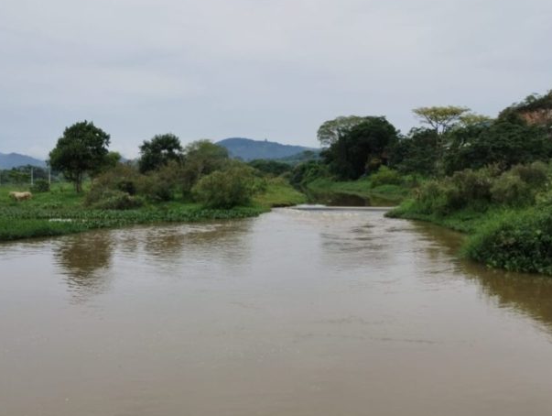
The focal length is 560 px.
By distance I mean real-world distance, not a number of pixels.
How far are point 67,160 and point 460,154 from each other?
24.0 m

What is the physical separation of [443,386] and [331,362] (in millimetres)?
1431

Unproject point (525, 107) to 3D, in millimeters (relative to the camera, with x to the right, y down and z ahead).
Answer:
(22584, -9073, 51482)

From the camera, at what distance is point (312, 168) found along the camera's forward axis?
7761 cm

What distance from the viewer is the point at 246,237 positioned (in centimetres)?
2059

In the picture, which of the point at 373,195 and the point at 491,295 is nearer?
the point at 491,295

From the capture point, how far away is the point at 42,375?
681cm

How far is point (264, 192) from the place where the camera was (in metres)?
39.5

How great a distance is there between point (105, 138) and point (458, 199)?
76.4ft

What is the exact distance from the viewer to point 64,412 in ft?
19.0

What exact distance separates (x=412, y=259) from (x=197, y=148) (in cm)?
4087

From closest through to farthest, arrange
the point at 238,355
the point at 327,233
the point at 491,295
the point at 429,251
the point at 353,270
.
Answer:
the point at 238,355 < the point at 491,295 < the point at 353,270 < the point at 429,251 < the point at 327,233

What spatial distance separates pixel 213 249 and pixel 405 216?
43.3ft

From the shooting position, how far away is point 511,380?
6808 millimetres

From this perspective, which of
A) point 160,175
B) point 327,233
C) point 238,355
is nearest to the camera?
point 238,355

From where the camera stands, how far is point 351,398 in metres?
6.25

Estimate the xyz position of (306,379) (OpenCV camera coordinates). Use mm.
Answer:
(362, 2068, 6764)

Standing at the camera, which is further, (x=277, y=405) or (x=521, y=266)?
(x=521, y=266)

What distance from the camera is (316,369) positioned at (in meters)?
7.09

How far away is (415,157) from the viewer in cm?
4922

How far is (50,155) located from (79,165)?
183 cm

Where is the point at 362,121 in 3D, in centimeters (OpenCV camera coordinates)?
(1005, -1013, 6590)
